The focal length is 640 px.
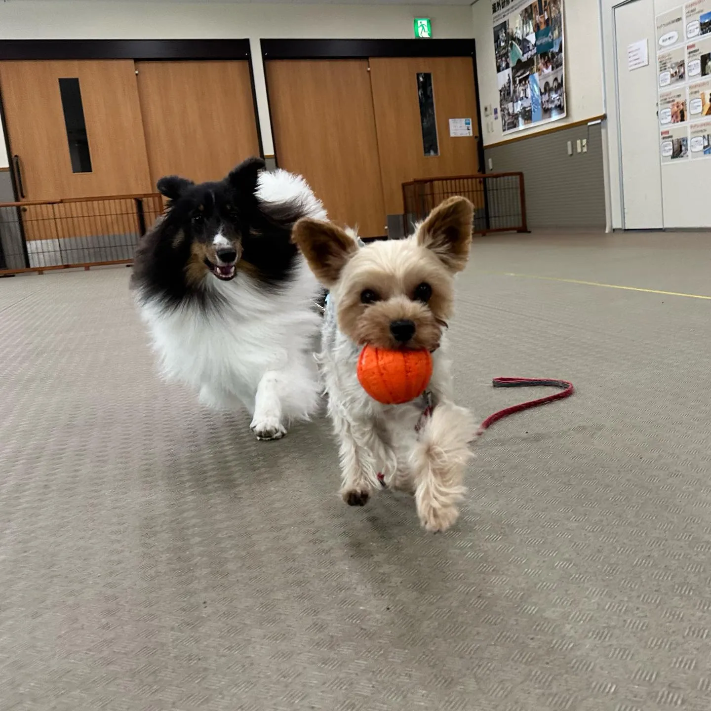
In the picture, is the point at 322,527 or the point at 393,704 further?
the point at 322,527

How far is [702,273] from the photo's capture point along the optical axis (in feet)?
12.4

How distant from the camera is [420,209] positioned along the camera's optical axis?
390 inches

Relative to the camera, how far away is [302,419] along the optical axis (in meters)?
2.01

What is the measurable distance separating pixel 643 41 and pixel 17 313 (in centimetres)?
682

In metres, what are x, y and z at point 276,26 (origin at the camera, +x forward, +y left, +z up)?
(9.52, 1.19, 4.93)

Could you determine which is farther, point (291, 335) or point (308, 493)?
point (291, 335)

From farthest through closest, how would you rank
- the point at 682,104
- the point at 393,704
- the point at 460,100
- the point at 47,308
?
the point at 460,100 > the point at 682,104 > the point at 47,308 > the point at 393,704

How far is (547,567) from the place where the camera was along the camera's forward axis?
3.38 feet

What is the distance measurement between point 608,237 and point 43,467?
22.4 feet

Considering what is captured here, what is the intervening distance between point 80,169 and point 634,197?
295 inches

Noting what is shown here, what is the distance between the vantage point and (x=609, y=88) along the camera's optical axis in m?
7.61

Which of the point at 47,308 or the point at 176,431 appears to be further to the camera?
the point at 47,308

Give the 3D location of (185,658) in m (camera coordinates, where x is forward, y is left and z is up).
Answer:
(0.90, 0.24, -0.43)

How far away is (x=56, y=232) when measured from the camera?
9156 millimetres

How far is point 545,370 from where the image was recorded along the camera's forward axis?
2.16 meters

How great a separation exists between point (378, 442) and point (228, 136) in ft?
30.1

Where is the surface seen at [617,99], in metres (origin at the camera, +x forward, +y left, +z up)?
(7.53, -3.11, 3.03)

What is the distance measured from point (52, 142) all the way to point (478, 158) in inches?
261

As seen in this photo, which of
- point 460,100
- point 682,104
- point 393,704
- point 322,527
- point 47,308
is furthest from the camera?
point 460,100

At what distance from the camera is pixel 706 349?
2164 millimetres

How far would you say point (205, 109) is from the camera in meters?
9.45

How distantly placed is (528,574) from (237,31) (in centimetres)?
998
